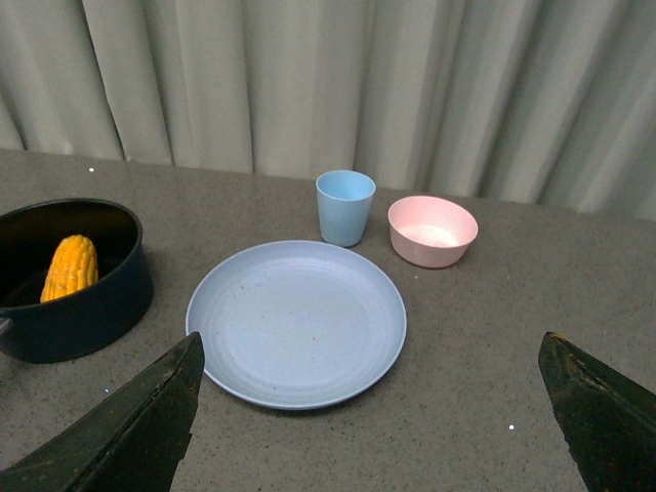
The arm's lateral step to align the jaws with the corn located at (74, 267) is 0.28m left.
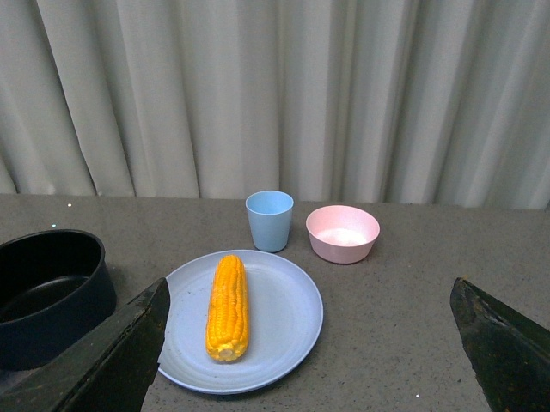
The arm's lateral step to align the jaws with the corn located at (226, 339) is 0.06m left.
